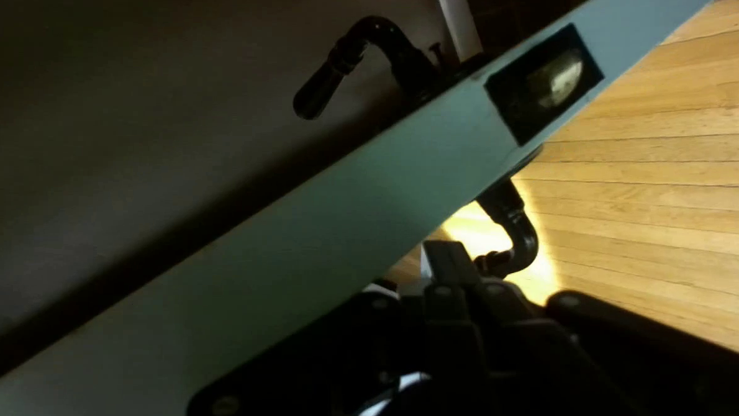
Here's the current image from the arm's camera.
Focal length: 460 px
distance camera pixel <539, 267>
In inches, please. Answer in a sentence.
I'd say 71.9 inches.
Estimate how far from the lens pixel <268, 334> is. In inches, please. Answer in a sentence.
Pixel <268, 334> sits about 4.5 inches away.
How much distance separates the camera from pixel <407, 375>, in inches? Answer in a sentence.
It's roughly 5.0 inches from the lens.
For this image, determine the depth of pixel <447, 289>. In inches, please. Answer in a sentence.
The depth is 5.0 inches.
By what amount is pixel <494, 301> deeper than pixel <705, 353>, in inches? Answer in a sentence.
Depth difference is 0.9 inches.
Give the depth of pixel <535, 199> relative to the camera. In inches, please. Answer in a sentence.
It's 64.1 inches away.
